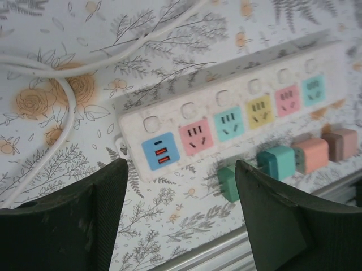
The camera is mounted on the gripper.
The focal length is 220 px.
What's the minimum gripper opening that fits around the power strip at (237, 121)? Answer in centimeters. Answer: 7.7 cm
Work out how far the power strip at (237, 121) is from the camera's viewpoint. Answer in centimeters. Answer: 25.6 cm
